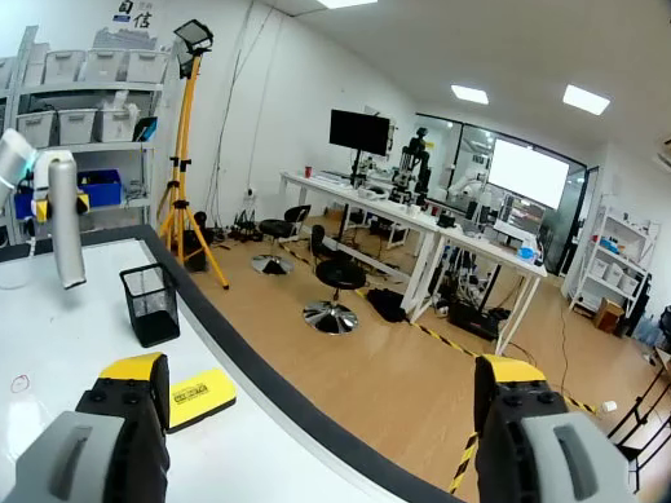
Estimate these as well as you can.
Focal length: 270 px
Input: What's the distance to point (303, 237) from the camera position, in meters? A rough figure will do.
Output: 3.18 meters
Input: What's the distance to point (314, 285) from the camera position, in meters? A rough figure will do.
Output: 2.23 meters
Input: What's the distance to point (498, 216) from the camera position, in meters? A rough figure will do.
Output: 1.80 meters
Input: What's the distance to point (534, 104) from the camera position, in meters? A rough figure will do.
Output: 2.85 meters
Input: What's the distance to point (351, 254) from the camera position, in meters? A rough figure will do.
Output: 2.77 meters
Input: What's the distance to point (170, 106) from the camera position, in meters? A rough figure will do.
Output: 1.81 meters
